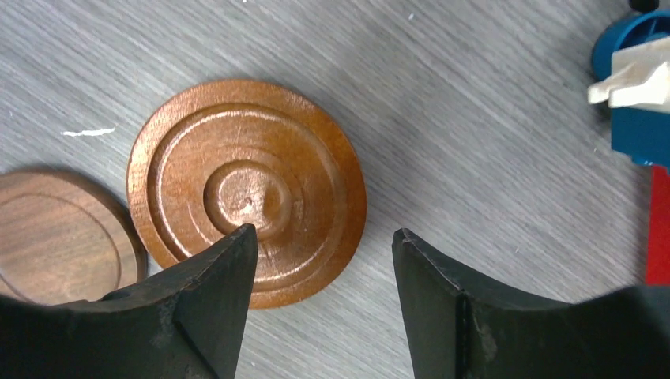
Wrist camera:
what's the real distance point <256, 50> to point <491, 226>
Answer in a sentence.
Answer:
The straight-line distance between point <256, 50> and point <491, 226> is 13cm.
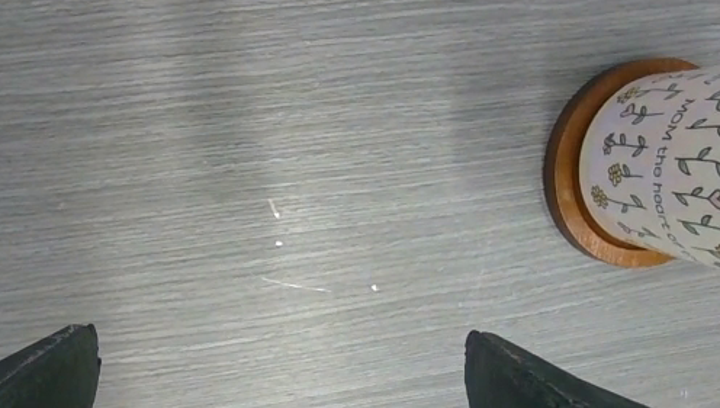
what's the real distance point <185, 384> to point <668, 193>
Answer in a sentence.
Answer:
The straight-line distance between point <185, 384> and point <668, 193> is 24cm.
